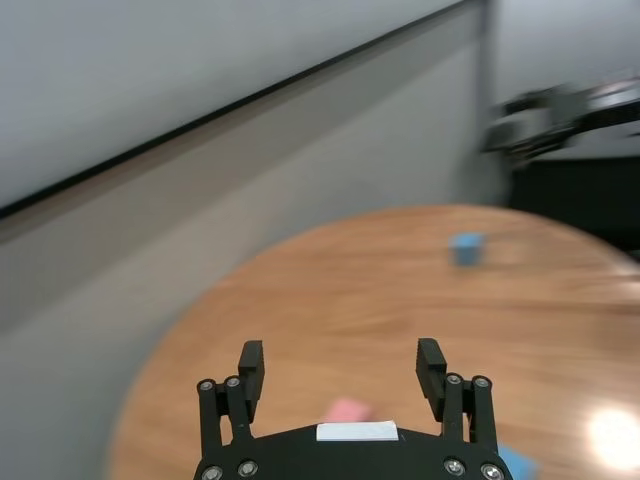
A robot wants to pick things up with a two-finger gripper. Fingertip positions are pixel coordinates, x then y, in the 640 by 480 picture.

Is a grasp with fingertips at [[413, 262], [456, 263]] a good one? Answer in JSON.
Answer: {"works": false, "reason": "finger_hits_object"}

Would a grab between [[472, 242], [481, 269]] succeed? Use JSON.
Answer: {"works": true}

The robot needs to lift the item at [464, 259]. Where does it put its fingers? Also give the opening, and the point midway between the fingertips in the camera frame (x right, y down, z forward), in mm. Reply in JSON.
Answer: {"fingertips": [[448, 254], [490, 256]], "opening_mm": 52, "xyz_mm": [197, 15, 501]}

